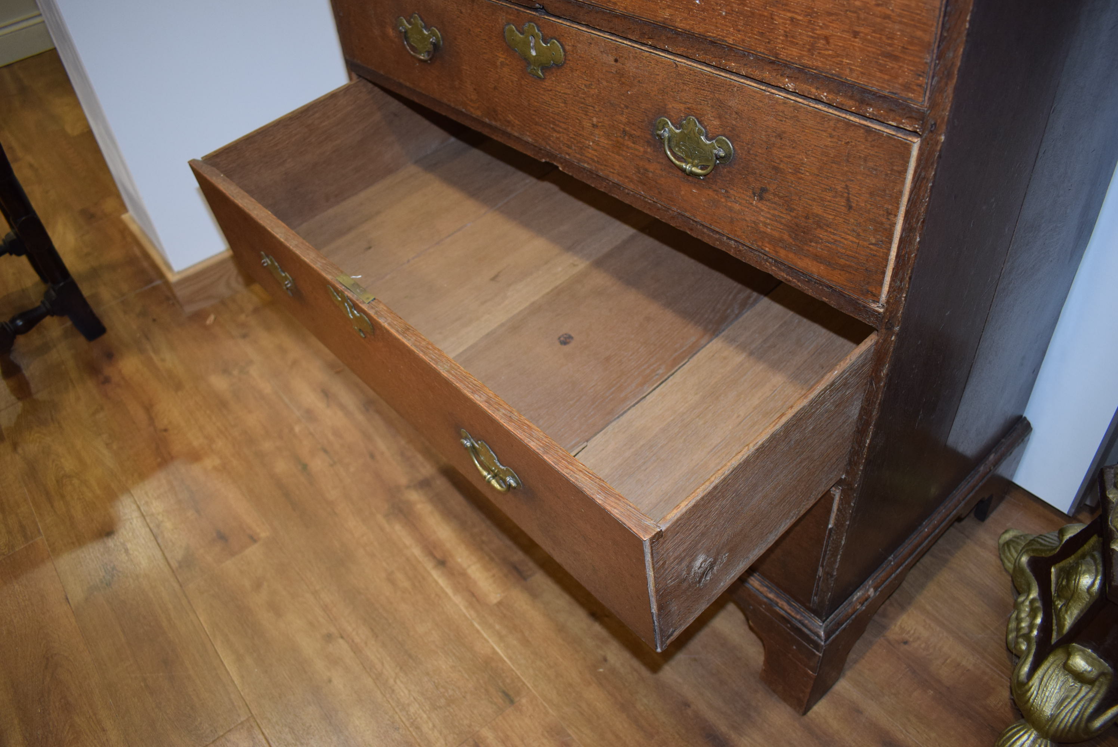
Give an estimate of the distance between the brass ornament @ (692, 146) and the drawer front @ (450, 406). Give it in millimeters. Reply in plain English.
The distance of the brass ornament @ (692, 146) from the drawer front @ (450, 406) is about 398mm.
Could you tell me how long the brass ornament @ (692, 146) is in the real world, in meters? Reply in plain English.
Along its longest axis, the brass ornament @ (692, 146) measures 0.091m.
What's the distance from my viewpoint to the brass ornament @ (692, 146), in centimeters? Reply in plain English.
The brass ornament @ (692, 146) lies at roughly 136.0cm from the camera.
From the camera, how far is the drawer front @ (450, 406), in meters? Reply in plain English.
The range from the camera to the drawer front @ (450, 406) is 1.419m.
